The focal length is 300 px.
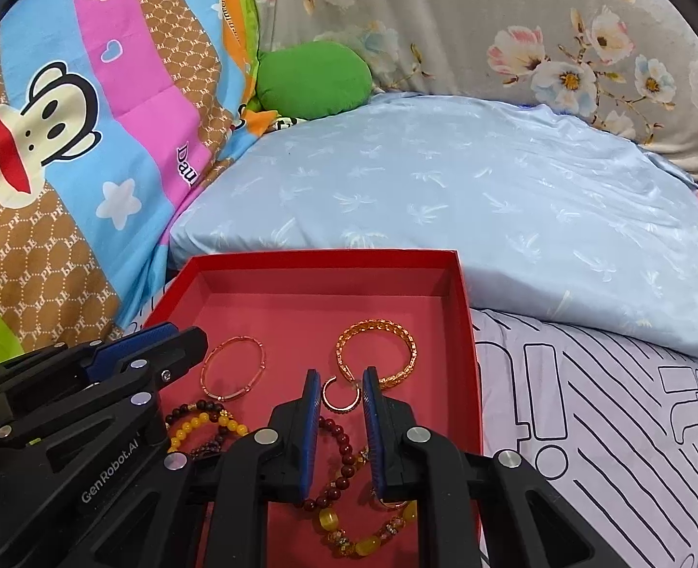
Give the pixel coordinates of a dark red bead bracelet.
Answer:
(341, 458)

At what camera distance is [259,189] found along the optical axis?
0.373 metres

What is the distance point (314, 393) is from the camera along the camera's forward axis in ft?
0.315

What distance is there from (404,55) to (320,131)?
17.82 inches

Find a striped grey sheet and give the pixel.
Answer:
(605, 415)

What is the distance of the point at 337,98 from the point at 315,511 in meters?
0.868

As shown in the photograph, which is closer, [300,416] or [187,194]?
[300,416]

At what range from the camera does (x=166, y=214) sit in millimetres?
342

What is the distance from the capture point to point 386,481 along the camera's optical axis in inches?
2.30

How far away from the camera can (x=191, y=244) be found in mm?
331

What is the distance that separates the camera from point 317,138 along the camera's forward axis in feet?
1.790

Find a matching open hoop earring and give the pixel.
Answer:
(339,395)

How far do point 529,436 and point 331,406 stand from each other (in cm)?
13.4

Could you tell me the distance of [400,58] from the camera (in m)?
0.716

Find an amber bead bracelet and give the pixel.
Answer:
(367, 547)

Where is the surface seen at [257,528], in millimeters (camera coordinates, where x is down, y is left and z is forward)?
(47, 18, 42)

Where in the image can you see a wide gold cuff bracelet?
(377,353)

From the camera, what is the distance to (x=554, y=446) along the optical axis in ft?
0.448

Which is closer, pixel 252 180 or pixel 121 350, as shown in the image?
pixel 121 350

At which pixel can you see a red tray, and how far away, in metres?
[321, 264], 0.244 metres

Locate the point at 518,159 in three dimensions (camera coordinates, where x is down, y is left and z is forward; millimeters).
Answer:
(-207, -274, 397)

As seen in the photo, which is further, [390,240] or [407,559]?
[390,240]

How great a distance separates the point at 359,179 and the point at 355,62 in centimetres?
65.8
